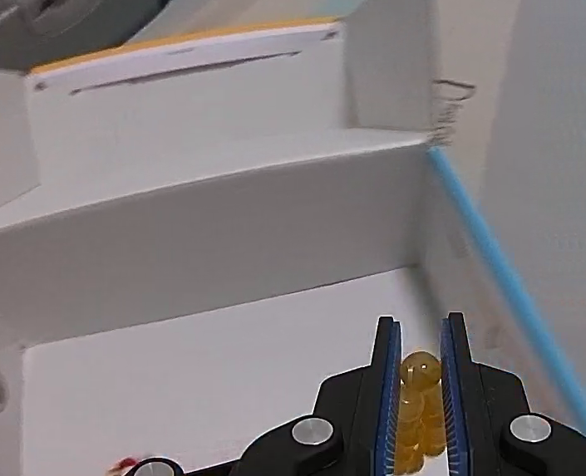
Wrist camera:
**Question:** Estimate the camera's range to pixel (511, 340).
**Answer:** Roughly 0.238 meters.

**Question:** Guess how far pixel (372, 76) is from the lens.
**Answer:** About 0.425 meters from the camera.

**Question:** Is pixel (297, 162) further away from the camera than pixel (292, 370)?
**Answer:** No.

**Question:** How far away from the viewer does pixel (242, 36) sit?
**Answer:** I'd estimate 0.491 meters.

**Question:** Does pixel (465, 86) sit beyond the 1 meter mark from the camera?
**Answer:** No.

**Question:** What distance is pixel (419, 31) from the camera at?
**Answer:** It's roughly 0.301 meters from the lens.

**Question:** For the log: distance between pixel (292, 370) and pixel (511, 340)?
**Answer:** 0.157 meters or so.

